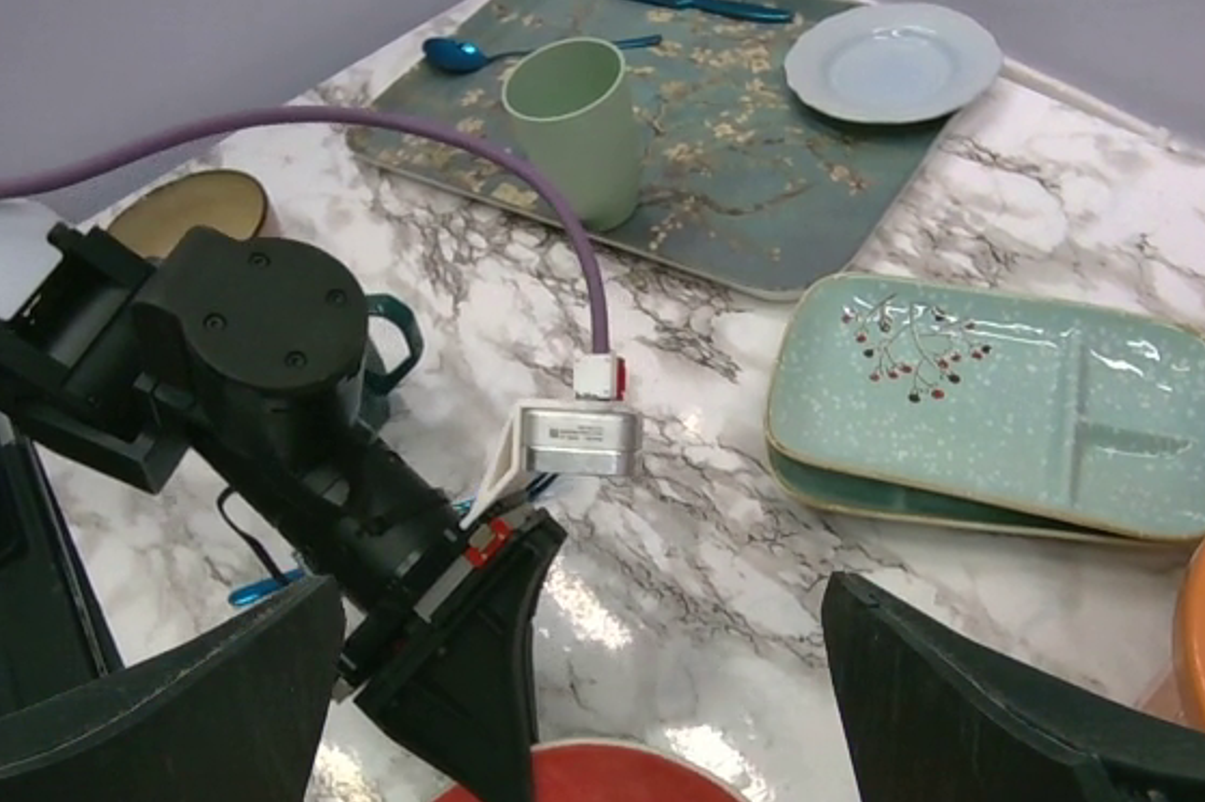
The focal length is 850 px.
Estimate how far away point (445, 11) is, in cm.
84.1
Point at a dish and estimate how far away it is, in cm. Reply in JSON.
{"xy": [1070, 412], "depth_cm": 41.9}
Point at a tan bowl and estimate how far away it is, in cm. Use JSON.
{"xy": [223, 199], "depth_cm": 61.6}
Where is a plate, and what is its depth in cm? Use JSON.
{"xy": [878, 63], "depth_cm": 62.4}
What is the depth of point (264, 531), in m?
0.509
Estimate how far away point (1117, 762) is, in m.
0.066
